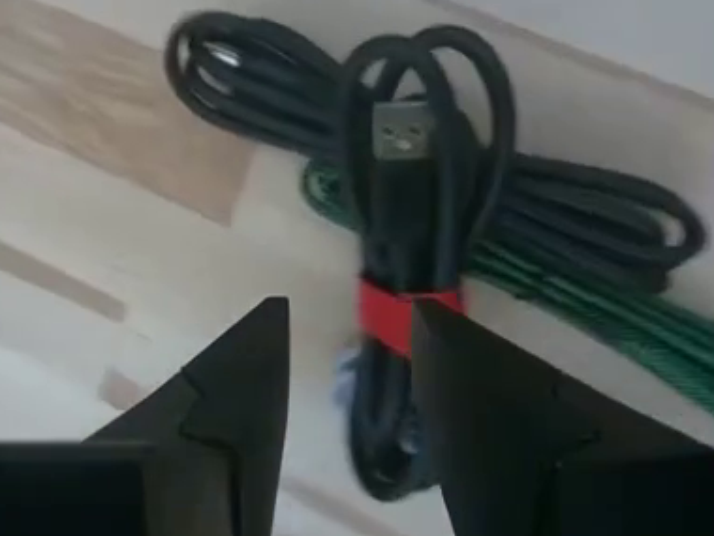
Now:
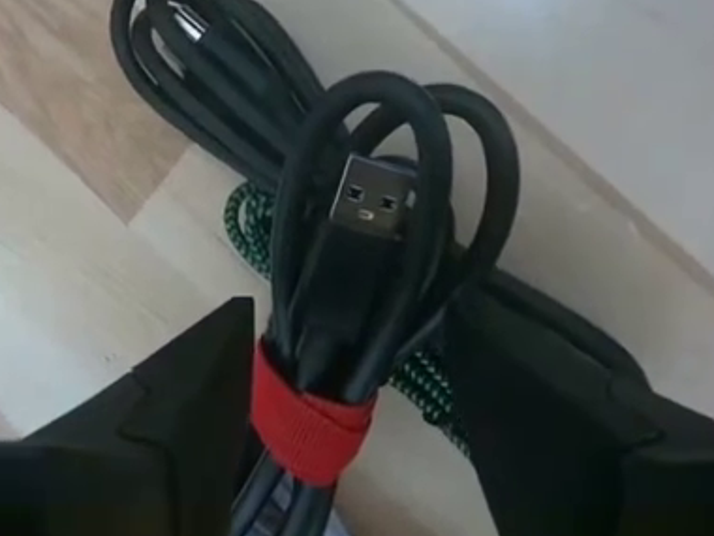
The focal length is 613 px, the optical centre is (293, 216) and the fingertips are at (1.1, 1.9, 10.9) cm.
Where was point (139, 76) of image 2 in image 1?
[200, 106]
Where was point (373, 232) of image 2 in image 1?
[415, 156]
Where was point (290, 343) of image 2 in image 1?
[381, 263]
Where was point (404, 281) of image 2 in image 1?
[446, 186]
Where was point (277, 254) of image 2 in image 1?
[349, 199]
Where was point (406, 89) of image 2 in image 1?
[396, 42]
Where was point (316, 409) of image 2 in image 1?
[416, 302]
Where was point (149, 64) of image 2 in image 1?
[205, 96]
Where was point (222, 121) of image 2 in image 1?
[274, 118]
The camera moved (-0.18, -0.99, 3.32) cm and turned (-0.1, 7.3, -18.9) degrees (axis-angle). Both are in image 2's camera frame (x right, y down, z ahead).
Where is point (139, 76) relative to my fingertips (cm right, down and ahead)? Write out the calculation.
Same point in image 1: (200, 106)
Lens distortion: small
Corrected for the turn = (200, 106) rotated by (0.1, -7.3, 18.9) degrees = (162, 65)
Parallax in x = 162 - 139 = 23 px
Pixels from centre = 162 - 293 = -131 px
Depth = (focal length * move right - pixels from centre * move ahead) / parallax = (613 * (-0.18) - (-131) * 3.32) / 23 = (-110.34 - (-434.92)) / 23 = 324.58 / 23 = 14.1 cm
Right of the camera = (x - centre x) * depth / focal length = (139 - 293) * 14.1 / 613 = -3.5 cm
Down from the camera = (y - centre y) * depth / focal length = (76 - 216) * 14.1 / 613 = -3.2 cm
Offset = (right, down, depth) - fingertips = (-3.5, -3.2, 14.1) - (1.1, 1.9, 10.9) = (-4.6, -5.1, 3.2) cm
Between the fingers? no
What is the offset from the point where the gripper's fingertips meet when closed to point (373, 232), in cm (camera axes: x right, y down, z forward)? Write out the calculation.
Same point in image 1: (415, 156)
Lens distortion: small
Corrected for the turn = (415, 156) rotated by (0.1, -7.3, 18.9) degrees = (349, 185)
Parallax in y = 185 - 232 = -47 px
Pixels from centre = 185 - 216 = -31 px
Depth = (focal length * move down - pixels from centre * move ahead) / parallax = (613 * (-0.99) - (-31) * 3.32) / (-47) = (-606.87 - (-102.92)) / (-47) = -503.95 / (-47) = 10.7 cm
Right of the camera = (x - centre x) * depth / focal length = (373 - 293) * 10.7 / 613 = 1.4 cm
Down from the camera = (y - centre y) * depth / focal length = (232 - 216) * 10.7 / 613 = 0.3 cm
Offset = (right, down, depth) - fingertips = (1.4, 0.3, 10.7) - (1.1, 1.9, 10.9) = (0.3, -1.6, -0.2) cm
Between the fingers? maybe
